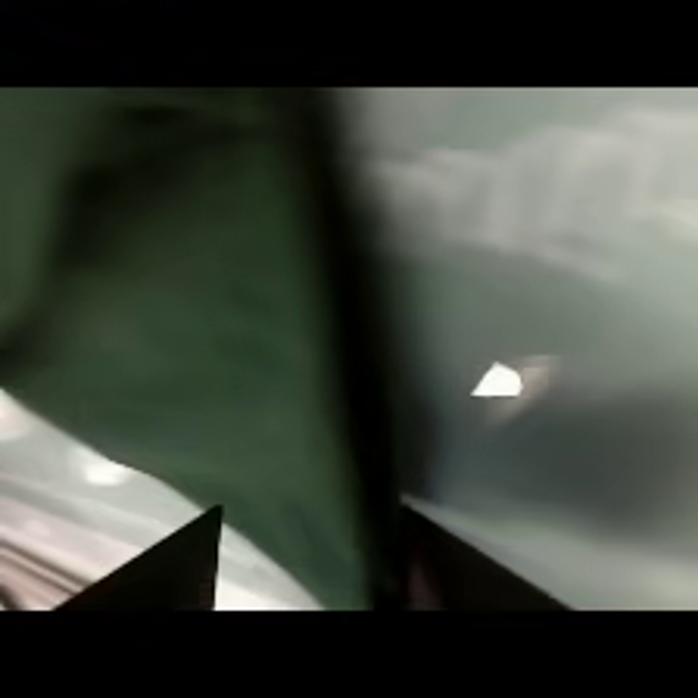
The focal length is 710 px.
<question>ok so pixel [397, 500] and pixel [437, 241], which one is further away from the camera in this shot</question>
<answer>Pixel [397, 500] is more distant.</answer>
<question>How far does the camera sit from pixel [553, 157]? Report lengths in cm.</question>
<answer>10.7 centimetres, roughly.</answer>
<question>Please compute the straight-line distance between pixel [618, 391] and pixel [596, 534]. Report lengths in cm.</question>
<answer>About 3.8 centimetres.</answer>
<question>Judging by depth only, is pixel [493, 465] nearer to the viewer than pixel [683, 378]? Reply YES or NO.</question>
<answer>NO</answer>
